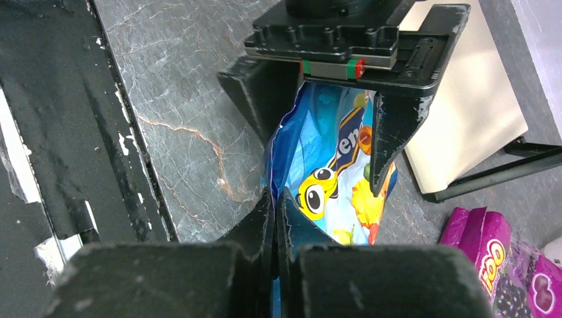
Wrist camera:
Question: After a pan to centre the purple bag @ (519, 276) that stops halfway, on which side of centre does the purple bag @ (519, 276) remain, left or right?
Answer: right

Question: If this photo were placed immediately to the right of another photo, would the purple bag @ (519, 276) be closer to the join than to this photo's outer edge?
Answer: no

